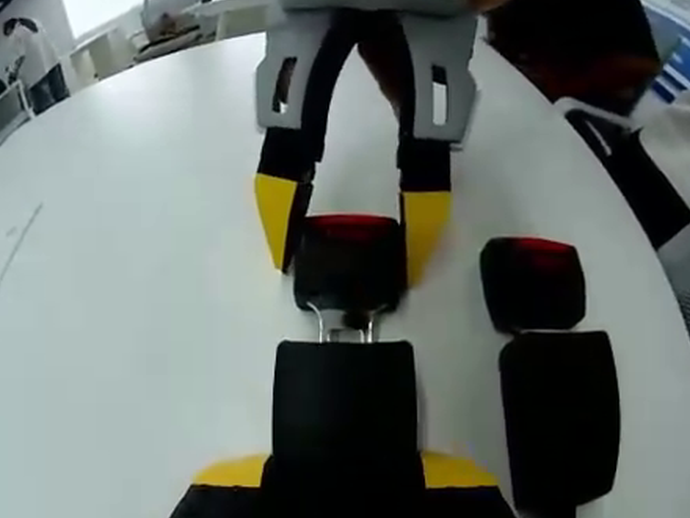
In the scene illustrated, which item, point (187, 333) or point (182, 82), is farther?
point (182, 82)

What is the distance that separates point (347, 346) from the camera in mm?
112

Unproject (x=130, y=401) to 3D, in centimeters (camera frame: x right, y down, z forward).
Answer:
(-10.8, 6.8, 13.0)

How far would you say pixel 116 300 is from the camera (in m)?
0.166

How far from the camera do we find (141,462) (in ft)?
0.368

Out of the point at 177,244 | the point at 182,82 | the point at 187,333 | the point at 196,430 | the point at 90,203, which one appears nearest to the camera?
the point at 196,430

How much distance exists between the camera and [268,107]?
140 millimetres

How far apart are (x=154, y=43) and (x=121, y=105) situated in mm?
2249

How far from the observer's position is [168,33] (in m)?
1.758

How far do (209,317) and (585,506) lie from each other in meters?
0.214

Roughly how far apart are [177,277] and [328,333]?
9.6 cm

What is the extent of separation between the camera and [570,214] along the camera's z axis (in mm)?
203

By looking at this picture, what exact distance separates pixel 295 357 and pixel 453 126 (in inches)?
4.47

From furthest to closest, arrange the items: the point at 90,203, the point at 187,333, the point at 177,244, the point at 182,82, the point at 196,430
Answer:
1. the point at 182,82
2. the point at 90,203
3. the point at 177,244
4. the point at 187,333
5. the point at 196,430

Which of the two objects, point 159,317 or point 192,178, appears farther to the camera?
point 192,178

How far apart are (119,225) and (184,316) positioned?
0.108 metres

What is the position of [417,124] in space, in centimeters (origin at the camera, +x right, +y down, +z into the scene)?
(3.1, -5.8, 13.3)

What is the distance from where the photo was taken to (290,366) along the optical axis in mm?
108

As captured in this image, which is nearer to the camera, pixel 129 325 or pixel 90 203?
pixel 129 325

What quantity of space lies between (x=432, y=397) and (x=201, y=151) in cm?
24.7

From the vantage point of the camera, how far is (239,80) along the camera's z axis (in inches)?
13.43

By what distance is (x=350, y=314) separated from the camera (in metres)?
0.146

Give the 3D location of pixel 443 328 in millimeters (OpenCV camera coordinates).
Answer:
(47, 33, 153)
